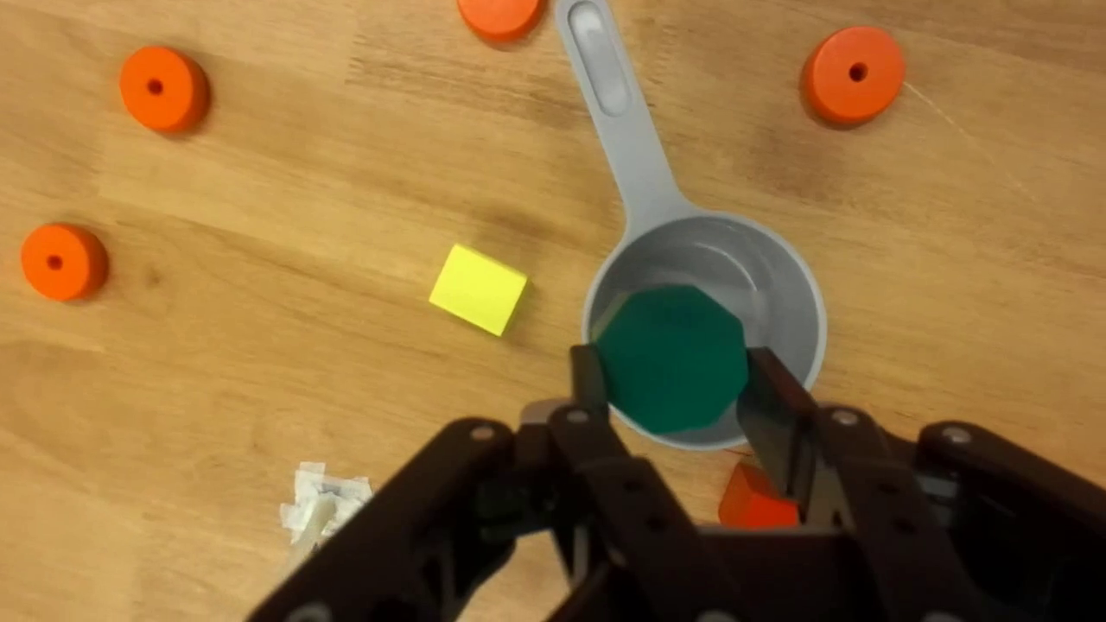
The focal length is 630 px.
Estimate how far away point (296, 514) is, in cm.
31.4
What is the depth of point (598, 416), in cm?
12.7
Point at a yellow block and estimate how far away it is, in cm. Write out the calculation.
Pixel: (478, 288)
Endpoints: (440, 270), (515, 308)
Size in the image = sqrt((515 - 440)^2 + (308 - 270)^2) = 84 px
Real size ≈ 3.5 cm
Depth = focal length * real size / size in the image = 630 * 3.5 / 84 = 26.2 cm
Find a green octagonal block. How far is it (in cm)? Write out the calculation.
Pixel: (670, 337)
Endpoints: (611, 315), (731, 403)
Size in the image = sqrt((731 - 611)^2 + (403 - 315)^2) = 149 px
Real size ≈ 3.7 cm
Depth = focal length * real size / size in the image = 630 * 3.7 / 149 = 15.6 cm
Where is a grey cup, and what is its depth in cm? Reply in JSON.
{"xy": [812, 284], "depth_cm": 21.5}
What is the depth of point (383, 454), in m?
0.306
